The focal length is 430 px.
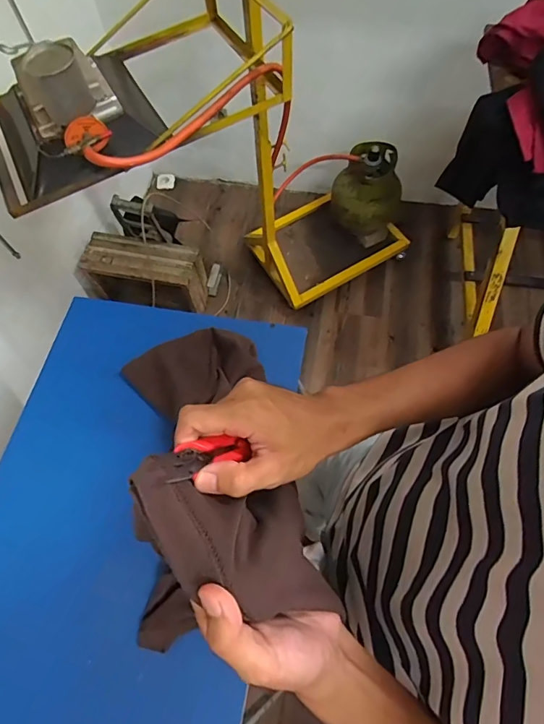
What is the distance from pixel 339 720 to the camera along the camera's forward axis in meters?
0.297

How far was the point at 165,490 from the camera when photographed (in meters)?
0.270

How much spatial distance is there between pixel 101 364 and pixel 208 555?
680 mm

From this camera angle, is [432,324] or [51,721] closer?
[51,721]

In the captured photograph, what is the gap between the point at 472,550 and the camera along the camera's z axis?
0.310 meters

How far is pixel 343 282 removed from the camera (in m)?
1.708

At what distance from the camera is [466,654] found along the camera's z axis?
285 mm

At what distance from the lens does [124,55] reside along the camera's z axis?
95.3 cm

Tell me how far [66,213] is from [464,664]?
1660mm

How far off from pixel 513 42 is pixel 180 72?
2.568 ft

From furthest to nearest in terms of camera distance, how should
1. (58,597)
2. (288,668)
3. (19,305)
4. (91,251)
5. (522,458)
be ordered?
(91,251), (19,305), (58,597), (522,458), (288,668)

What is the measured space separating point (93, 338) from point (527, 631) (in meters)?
0.799

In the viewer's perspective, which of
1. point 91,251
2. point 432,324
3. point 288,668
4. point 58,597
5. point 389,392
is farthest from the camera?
point 432,324

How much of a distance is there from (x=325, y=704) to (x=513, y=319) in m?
1.730

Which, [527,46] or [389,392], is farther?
[527,46]

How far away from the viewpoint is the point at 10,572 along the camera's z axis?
0.721 m

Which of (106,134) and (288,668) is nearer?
(288,668)

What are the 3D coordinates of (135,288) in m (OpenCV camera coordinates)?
(-0.546, -0.297, 1.695)

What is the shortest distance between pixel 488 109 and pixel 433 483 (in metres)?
0.887

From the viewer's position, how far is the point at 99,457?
83.3 cm

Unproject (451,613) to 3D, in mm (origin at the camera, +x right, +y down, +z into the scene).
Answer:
(118, 165, 302)

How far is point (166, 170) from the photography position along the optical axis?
1.967 meters

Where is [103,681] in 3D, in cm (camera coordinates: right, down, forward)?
(-25.4, 47.7, 67.5)
